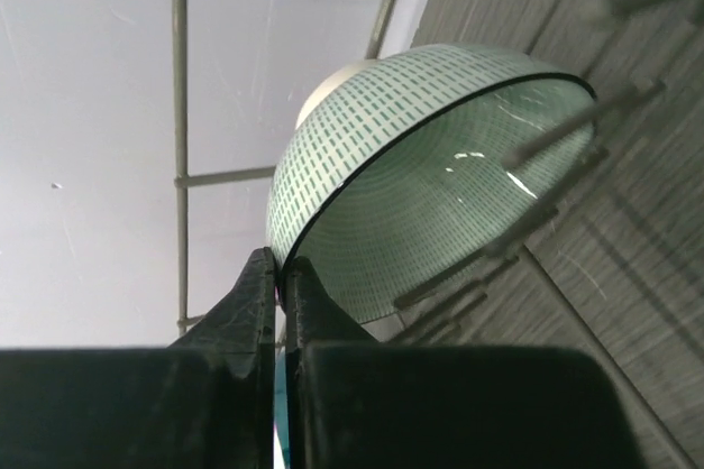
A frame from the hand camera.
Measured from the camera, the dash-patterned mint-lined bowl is 18.1 cm away.
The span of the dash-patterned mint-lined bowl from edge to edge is 8.0 cm.
